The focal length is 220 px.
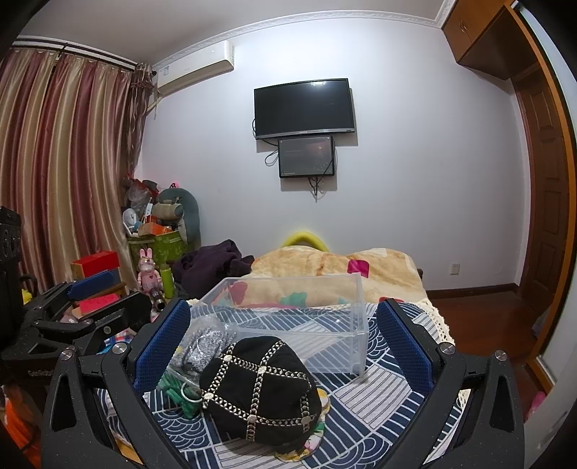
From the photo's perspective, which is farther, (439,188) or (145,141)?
(145,141)

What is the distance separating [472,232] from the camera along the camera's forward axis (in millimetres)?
1311

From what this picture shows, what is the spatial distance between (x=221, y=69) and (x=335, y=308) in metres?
2.06

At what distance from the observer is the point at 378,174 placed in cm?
144.4

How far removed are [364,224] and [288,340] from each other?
145.9cm

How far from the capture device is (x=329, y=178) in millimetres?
1546

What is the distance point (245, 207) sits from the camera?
5.773 ft

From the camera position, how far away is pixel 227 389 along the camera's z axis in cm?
17.2

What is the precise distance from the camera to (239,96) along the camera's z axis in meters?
1.56

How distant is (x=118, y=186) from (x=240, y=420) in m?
2.20

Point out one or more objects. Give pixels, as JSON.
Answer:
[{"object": "clear plastic bin", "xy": [299, 318]}]

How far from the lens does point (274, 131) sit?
1.50 metres

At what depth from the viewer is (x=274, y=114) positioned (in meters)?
1.47

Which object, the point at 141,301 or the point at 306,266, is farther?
the point at 306,266

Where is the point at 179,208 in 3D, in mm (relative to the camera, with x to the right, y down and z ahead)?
(-861, -258, 1714)

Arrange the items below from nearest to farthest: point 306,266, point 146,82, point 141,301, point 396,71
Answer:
point 141,301 → point 306,266 → point 396,71 → point 146,82

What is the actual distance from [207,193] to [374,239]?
1.40 metres

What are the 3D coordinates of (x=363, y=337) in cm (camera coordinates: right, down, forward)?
(8.7, 10.4, 21.2)
